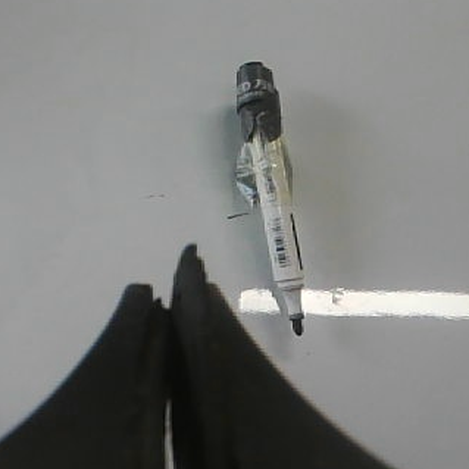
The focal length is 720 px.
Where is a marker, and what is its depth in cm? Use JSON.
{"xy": [256, 96], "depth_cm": 36.0}
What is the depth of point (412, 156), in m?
0.38
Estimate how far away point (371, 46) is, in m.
0.40
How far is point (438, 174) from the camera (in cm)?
38.2
